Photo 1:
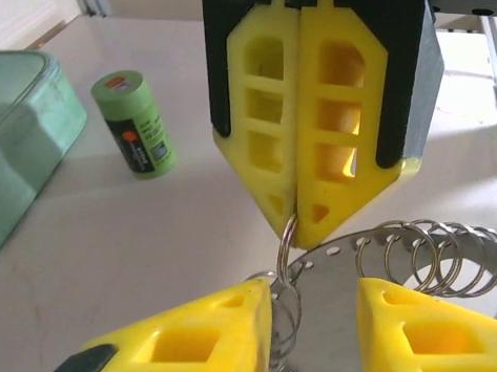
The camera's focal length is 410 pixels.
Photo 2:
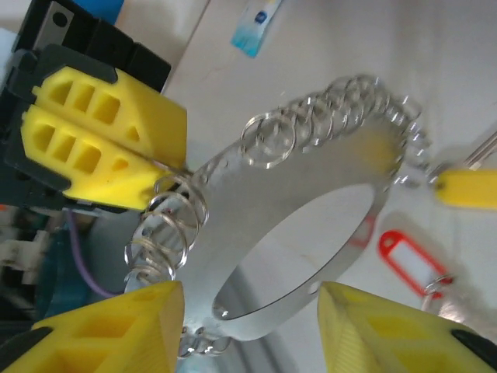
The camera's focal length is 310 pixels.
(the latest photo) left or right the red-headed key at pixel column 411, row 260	Right.
